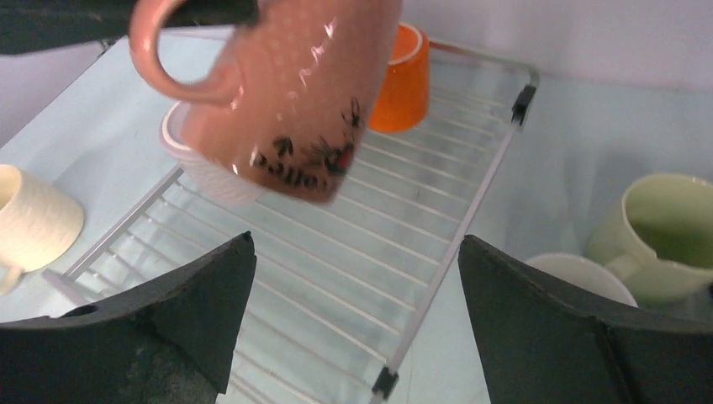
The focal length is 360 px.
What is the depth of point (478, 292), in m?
0.126
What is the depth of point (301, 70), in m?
0.122
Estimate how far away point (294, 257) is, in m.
0.390
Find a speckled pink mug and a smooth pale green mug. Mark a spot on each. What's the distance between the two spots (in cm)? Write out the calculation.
Speckled pink mug: at (283, 98), depth ≈ 12.3 cm
Smooth pale green mug: at (667, 244), depth ≈ 31.9 cm
Gap in the image plane ≈ 30.8 cm
Depth gap = 31.9 − 12.3 = 19.6 cm
Distance = √(gap in the image plane² + depth gap²) = √(30.8² + 19.6²) = 36.5 cm
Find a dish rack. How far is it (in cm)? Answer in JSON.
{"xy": [355, 256], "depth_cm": 38.3}
